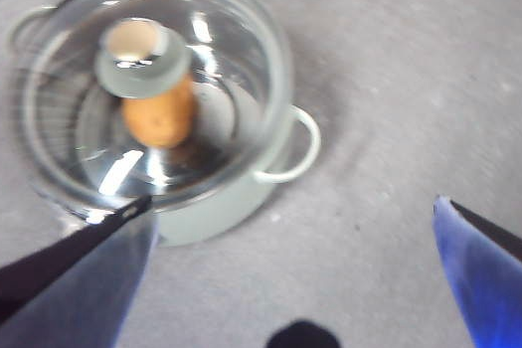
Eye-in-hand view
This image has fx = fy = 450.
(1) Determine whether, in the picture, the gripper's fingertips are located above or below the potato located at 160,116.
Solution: below
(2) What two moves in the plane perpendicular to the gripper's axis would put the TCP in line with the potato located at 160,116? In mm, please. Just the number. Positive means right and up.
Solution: -122, -72
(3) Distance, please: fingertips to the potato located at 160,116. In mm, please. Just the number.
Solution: 301
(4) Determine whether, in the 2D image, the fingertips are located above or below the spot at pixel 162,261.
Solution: above
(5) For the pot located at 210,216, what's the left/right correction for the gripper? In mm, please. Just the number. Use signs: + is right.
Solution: -72
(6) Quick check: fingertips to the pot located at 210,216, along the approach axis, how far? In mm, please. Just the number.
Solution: 209
